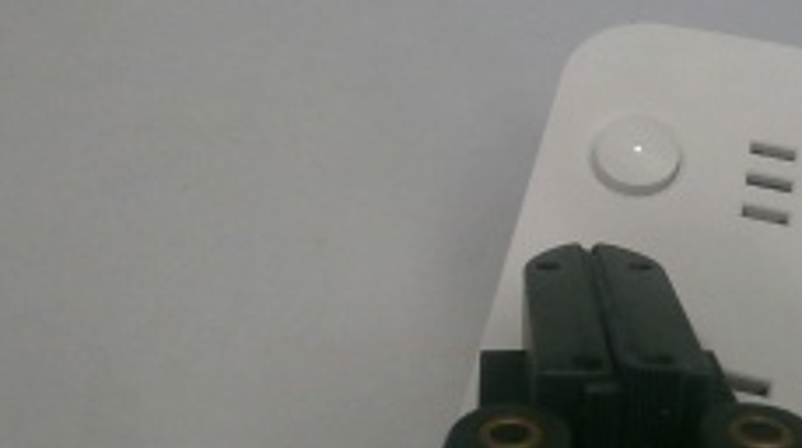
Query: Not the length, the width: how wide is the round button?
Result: A grasp on the round button requires a jaw opening of about 14 mm.
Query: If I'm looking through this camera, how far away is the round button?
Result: Seen from the camera, the round button lies at a depth of 127 mm.
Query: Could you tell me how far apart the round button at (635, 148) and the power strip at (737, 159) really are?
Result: As the crow flies, the round button at (635, 148) to the power strip at (737, 159) is 17 mm.
